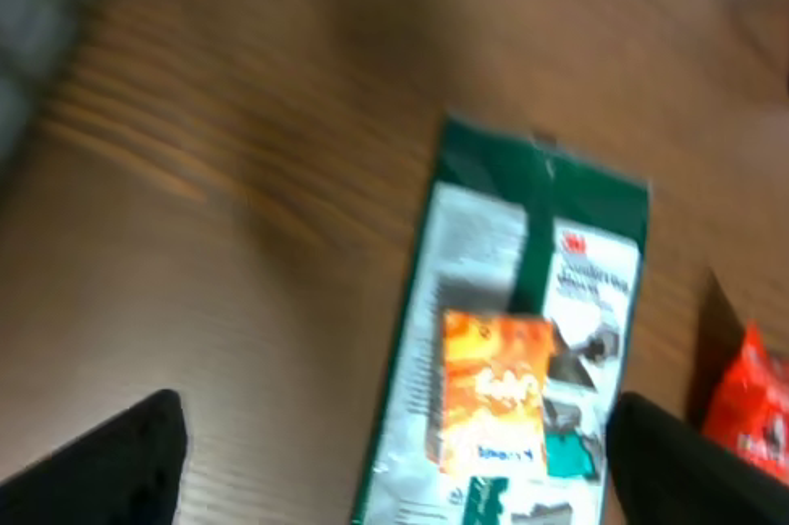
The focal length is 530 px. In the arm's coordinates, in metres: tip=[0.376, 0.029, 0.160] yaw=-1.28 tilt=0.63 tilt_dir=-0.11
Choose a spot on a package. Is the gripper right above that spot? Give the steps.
Package: pixel (534, 225)
Where the gripper would land: (292, 341)
Error right in the picture ≈ 0.127 m
Error up in the picture ≈ 0.062 m
Picture right, in the arm's axes = (cos(yaw), sin(yaw)) = (cos(-1.28), sin(-1.28)) = (0.287, -0.958)
Picture up, in the arm's axes = (-sin(yaw), cos(yaw)) = (0.958, 0.287)
Move = error right × picture right + error up × picture up = 0.127 × (0.287, -0.958) + 0.062 × (0.958, 0.287) = (0.096, -0.104) m
Target = tip + move = (0.376, 0.029) + (0.096, -0.104) = (0.472, -0.075) m
Distance to move = √(0.096² + (-0.104)²) = 0.142 m
Lined up (within 0.02 m)? 0.142 ≥ 0.02, so no
